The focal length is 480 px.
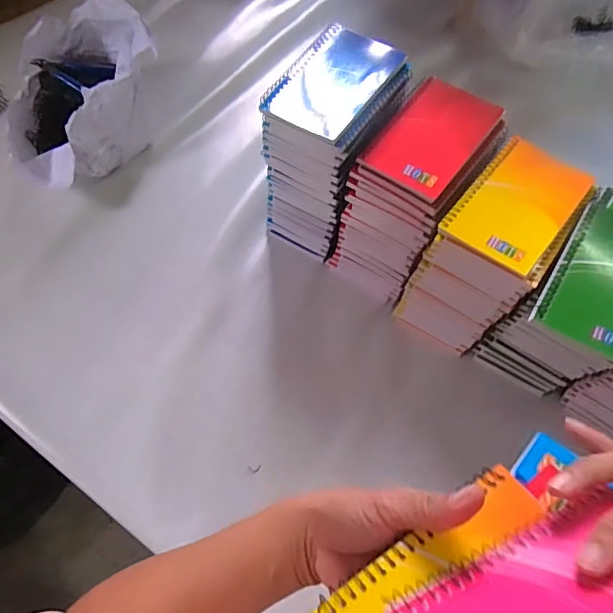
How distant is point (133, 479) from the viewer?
1.527ft

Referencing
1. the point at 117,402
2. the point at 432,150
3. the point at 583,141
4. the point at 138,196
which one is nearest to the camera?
the point at 432,150

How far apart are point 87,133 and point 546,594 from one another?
24.56 inches

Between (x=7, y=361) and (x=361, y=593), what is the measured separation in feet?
1.570

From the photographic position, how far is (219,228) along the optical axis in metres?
0.616

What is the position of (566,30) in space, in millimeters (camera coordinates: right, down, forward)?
(382, -408, 769)

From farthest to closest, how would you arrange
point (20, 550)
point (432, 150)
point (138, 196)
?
point (20, 550), point (138, 196), point (432, 150)

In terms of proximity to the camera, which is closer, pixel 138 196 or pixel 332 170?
pixel 332 170

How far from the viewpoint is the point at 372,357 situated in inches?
21.77

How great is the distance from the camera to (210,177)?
0.648 metres

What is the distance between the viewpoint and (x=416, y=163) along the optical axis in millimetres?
445

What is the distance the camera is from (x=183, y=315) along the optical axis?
1.830 ft

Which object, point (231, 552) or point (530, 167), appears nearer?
point (231, 552)

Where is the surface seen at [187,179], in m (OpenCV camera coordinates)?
(-0.162, -0.171, 0.644)

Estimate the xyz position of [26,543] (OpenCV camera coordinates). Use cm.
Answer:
(-67.8, 57.3, 108.9)

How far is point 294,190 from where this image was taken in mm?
531

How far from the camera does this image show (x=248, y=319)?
565mm

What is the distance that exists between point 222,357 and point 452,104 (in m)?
0.347

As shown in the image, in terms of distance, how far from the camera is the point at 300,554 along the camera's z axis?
293 mm

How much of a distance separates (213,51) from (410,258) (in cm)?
49.5

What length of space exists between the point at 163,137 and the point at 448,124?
38.7cm

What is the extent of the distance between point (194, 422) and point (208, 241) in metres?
0.229

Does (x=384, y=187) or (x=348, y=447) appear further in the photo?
(x=348, y=447)
